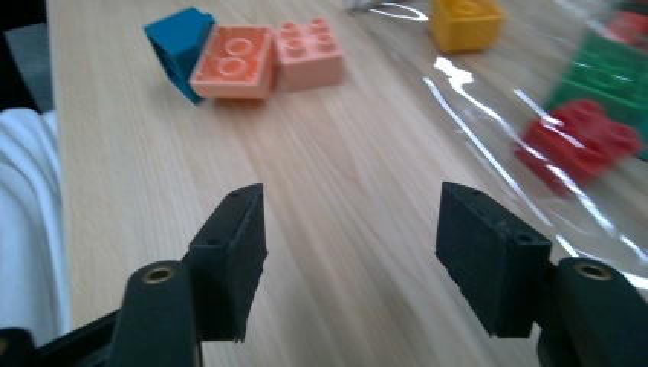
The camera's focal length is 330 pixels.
The width across the paler pink brick seen at column 309, row 51 works out to 3.1 centimeters.
The distance between the lens and the teal wedge-shaped brick seen at column 179, row 42 is 15.9 centimeters.
The orange brick seen at column 233, row 63 appears at a camera distance of 16.6 centimeters.
The photo places the paler pink brick seen at column 309, row 51 at a depth of 17.1 centimeters.
